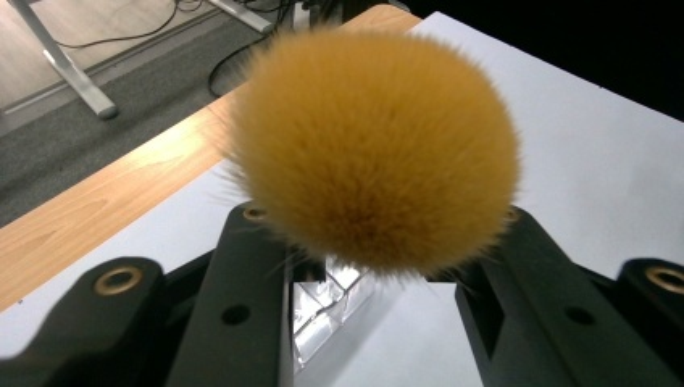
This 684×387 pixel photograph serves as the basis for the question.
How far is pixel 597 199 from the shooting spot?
346 mm

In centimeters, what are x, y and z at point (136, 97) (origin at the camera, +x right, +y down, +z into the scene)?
(-79.8, -37.3, 134.8)

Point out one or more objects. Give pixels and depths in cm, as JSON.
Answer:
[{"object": "orange fluffy pom-pom", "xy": [375, 149], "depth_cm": 5.5}]

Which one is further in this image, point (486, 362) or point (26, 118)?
point (26, 118)

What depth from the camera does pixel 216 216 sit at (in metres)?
0.322

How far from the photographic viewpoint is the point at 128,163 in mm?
376

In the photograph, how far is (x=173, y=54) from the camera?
1511 mm

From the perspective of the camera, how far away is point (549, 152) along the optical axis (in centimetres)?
37.9

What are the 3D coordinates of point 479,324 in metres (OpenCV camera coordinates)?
(0.029, 0.028, 0.074)

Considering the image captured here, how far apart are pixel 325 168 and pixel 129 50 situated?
1.825 metres

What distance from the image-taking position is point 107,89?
4.472 ft

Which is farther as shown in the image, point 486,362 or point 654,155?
point 654,155

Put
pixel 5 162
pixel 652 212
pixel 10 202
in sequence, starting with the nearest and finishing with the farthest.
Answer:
pixel 652 212 → pixel 10 202 → pixel 5 162

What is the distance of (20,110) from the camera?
4.207 feet

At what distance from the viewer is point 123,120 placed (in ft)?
4.186

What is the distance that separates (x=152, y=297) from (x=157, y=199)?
33.0 cm

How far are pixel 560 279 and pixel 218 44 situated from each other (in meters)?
1.759
